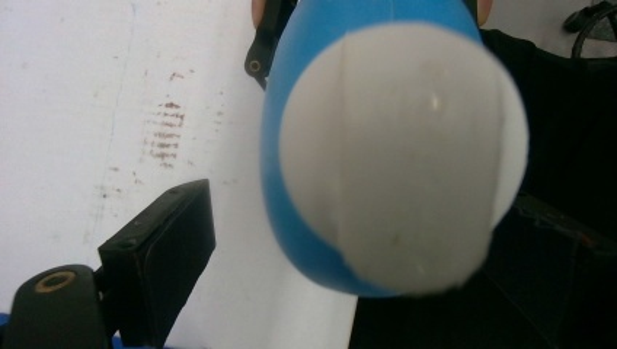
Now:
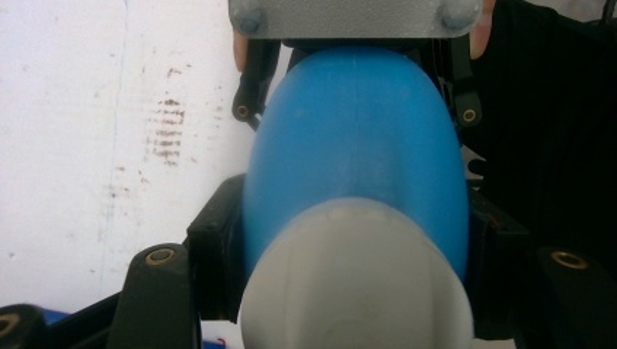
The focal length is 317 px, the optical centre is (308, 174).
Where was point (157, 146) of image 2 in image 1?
[154, 147]
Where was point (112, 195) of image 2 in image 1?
[103, 196]
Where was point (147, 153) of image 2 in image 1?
[143, 154]
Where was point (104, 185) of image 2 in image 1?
[95, 185]
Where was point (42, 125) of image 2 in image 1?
[36, 123]
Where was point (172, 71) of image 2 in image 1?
[175, 76]
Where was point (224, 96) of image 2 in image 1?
[225, 101]
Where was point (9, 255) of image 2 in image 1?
out of view
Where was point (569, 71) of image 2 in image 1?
[547, 96]
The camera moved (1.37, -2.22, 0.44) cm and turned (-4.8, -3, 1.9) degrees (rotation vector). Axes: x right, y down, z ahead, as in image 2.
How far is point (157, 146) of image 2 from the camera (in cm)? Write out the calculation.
Same point in image 1: (154, 147)
Lens distortion: small
With the camera's turn undone = (154, 147) rotated by (4.8, 3, -1.9) degrees = (171, 126)
Parallax in y = 126 - 146 = -20 px
Pixels from centre = 126 - 174 = -48 px
Depth = (focal length · move down - pixels from centre · move ahead) / parallax = (317 · (-2.22) - (-48) · 0.44) / (-20) = (-703.74 - (-21.12)) / (-20) = -682.62 / (-20) = 34.1 cm
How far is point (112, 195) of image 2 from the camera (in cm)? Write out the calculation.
Same point in image 1: (103, 196)
Lens distortion: small
With the camera's turn undone = (103, 196) rotated by (4.8, 3, -1.9) degrees = (127, 175)
Parallax in y = 175 - 195 = -20 px
Pixels from centre = 175 - 174 = 1 px
Depth = (focal length · move down - pixels from centre · move ahead) / parallax = (317 · (-2.22) - 1 · 0.44) / (-20) = (-703.74 - 0.44) / (-20) = -704.18 / (-20) = 35.2 cm
